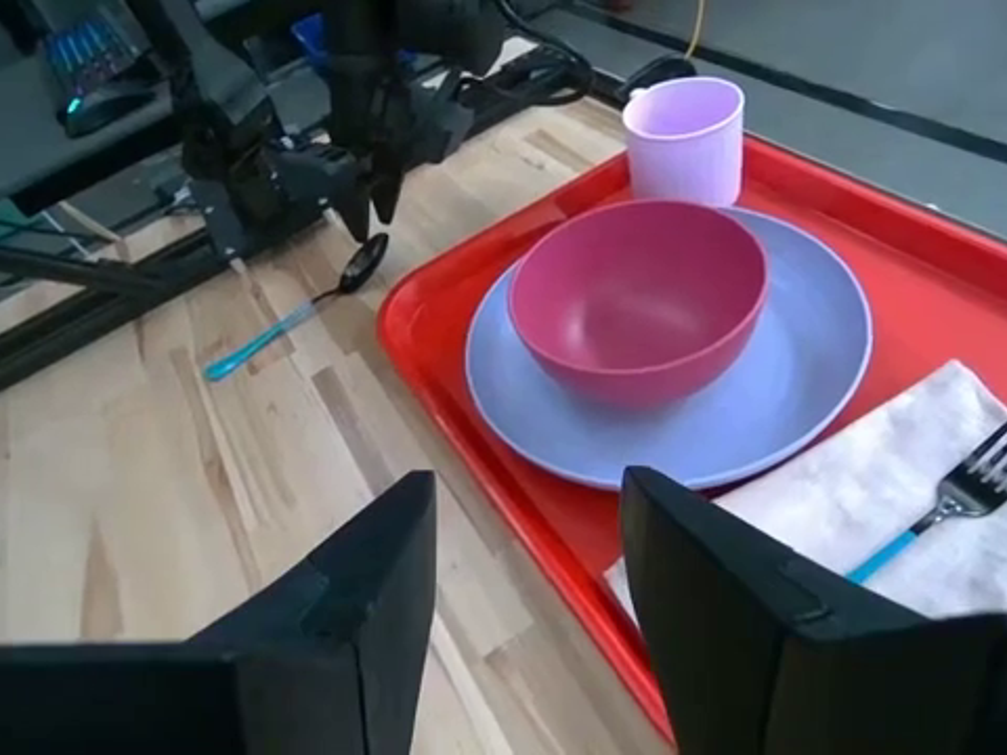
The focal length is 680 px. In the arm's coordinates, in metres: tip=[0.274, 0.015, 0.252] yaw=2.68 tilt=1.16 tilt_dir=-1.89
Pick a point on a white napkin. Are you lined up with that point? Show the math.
White napkin: pixel (838, 502)
Going straight down, the gripper lands: below the image
Error right in the image ~ 0.113 m
Error up in the image ~ 0.142 m
Image right, in the arm's axes = (cos(yaw), sin(yaw)) = (cos(2.68), sin(2.68)) = (-0.895, 0.445)
Image up, in the arm's axes = (-sin(yaw), cos(yaw)) = (-0.445, -0.895)
Move = error right * image right + error up * image up = 0.113 * (-0.895, 0.445) + 0.142 * (-0.445, -0.895) = (-0.164, -0.077) m
Goal = tip + move = (0.274, 0.015) + (-0.164, -0.077) = (0.110, -0.062) m
Distance to move = sqrt((-0.164)**2 + (-0.077)**2) = 0.181 m
Lined up (within 0.02 m)? 0.181 >= 0.02, so no
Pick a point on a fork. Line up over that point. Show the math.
Fork: pixel (987, 479)
Going straight down, the gripper lands: below the image
Error right in the image ~ 0.185 m
Error up in the image ~ 0.141 m
Image right, in the arm's axes = (cos(yaw), sin(yaw)) = (cos(2.68), sin(2.68)) = (-0.895, 0.445)
Image up, in the arm's axes = (-sin(yaw), cos(yaw)) = (-0.445, -0.895)
Move = error right * image right + error up * image up = 0.185 * (-0.895, 0.445) + 0.141 * (-0.445, -0.895) = (-0.228, -0.044) m
Goal = tip + move = (0.274, 0.015) + (-0.228, -0.044) = (0.046, -0.029) m
Distance to move = sqrt((-0.228)**2 + (-0.044)**2) = 0.232 m
Lined up before moving (within 0.02 m)? 0.232 >= 0.02, so no
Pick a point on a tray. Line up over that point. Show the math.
Tray: pixel (982, 305)
Going straight down, the gripper lands: below the image
Error right in the image ~ 0.244 m
Error up in the image ~ 0.264 m
Image right, in the arm's axes = (cos(yaw), sin(yaw)) = (cos(2.68), sin(2.68)) = (-0.895, 0.445)
Image up, in the arm's axes = (-sin(yaw), cos(yaw)) = (-0.445, -0.895)
Move = error right * image right + error up * image up = 0.244 * (-0.895, 0.445) + 0.264 * (-0.445, -0.895) = (-0.336, -0.128) m
Goal = tip + move = (0.274, 0.015) + (-0.336, -0.128) = (-0.062, -0.113) m
Distance to move = sqrt((-0.336)**2 + (-0.128)**2) = 0.360 m
Lined up before moving (within 0.02 m)? 0.360 >= 0.02, so no
